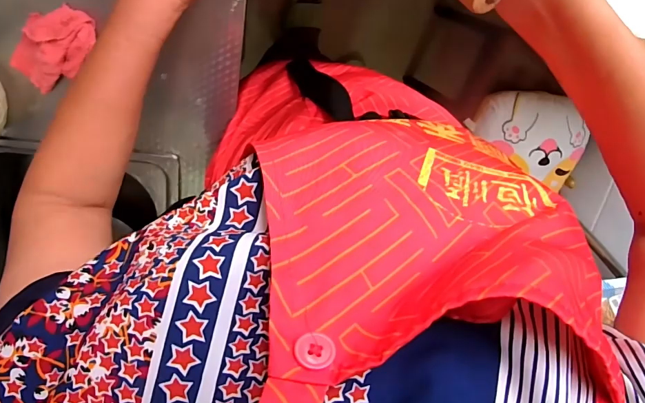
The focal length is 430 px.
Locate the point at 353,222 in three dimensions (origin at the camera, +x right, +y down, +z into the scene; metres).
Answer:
(0.015, 0.010, 0.210)

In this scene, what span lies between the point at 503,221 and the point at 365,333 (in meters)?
0.110

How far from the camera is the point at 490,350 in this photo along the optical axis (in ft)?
0.586

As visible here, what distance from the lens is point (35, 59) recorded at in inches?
16.83

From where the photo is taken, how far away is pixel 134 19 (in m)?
0.298

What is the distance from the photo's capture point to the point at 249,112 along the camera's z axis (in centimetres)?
50.9

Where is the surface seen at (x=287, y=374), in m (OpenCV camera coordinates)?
(-0.011, 0.067, 0.154)

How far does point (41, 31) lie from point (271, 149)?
38.8 cm

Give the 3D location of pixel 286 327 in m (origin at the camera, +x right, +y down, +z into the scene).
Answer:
(-0.013, 0.052, 0.168)

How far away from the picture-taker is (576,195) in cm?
105.6

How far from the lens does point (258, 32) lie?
1.212 m

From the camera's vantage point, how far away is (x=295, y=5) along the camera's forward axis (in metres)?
1.154

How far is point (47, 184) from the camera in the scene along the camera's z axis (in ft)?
0.925

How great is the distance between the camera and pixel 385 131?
0.262 m
